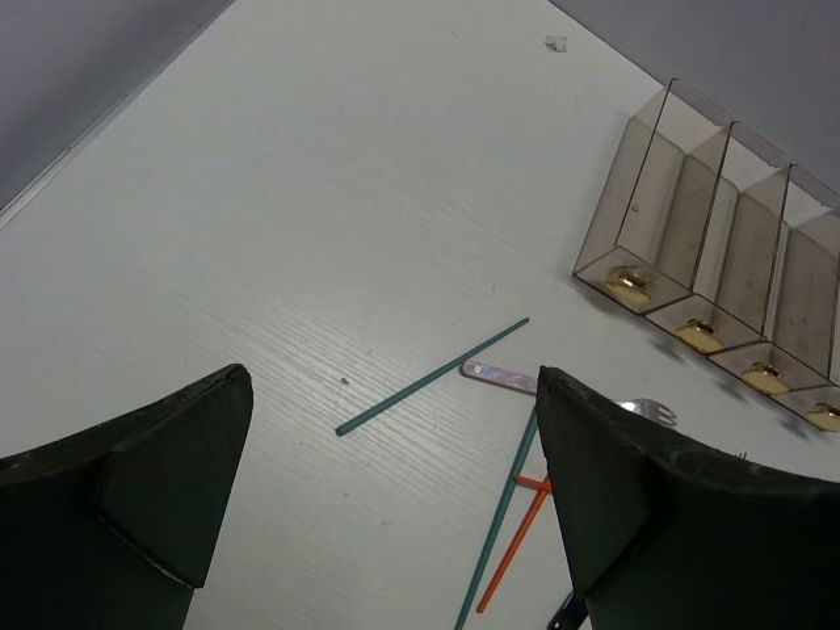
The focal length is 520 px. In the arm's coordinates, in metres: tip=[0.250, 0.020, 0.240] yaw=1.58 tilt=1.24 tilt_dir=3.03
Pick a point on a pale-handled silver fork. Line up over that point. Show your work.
Pale-handled silver fork: at (477, 370)
Spot straight below the gripper: (290, 448)
Offset right in the image ≈ 0.142 m
Offset up in the image ≈ 0.065 m
Image right, in the arm's axes = (cos(yaw), sin(yaw)) = (cos(1.58), sin(1.58)) = (-0.009, 1.000)
Image up, in the arm's axes = (-sin(yaw), cos(yaw)) = (-1.000, -0.009)
Move = offset right × image right + offset up × image up = 0.142 × (-0.009, 1.000) + 0.065 × (-1.000, -0.009) = (-0.066, 0.141) m
Goal = tip + move = (0.250, 0.020) + (-0.066, 0.141) = (0.184, 0.161) m
Length of the move = √((-0.066)² + 0.141²) = 0.156 m
Lined up before the move (within 0.02 m)? 0.156 ≥ 0.02, so no
